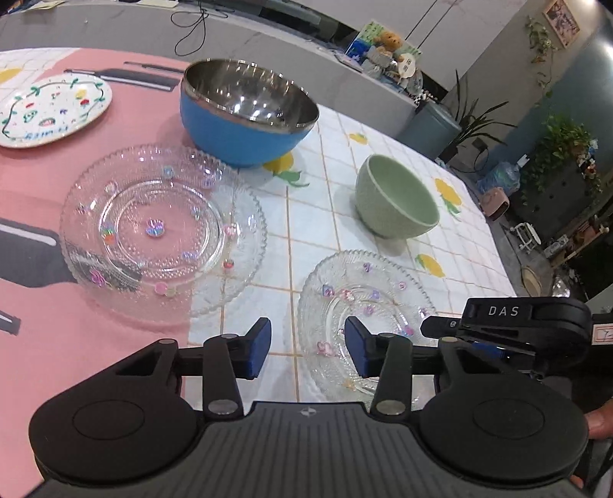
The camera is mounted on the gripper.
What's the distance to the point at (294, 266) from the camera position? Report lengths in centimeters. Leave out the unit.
22.1
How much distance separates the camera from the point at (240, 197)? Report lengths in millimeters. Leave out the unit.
232
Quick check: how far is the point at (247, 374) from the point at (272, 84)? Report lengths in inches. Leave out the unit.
10.4
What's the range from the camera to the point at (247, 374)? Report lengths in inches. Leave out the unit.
3.6
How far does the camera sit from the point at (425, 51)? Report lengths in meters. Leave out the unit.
1.239
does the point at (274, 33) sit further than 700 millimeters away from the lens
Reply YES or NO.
YES
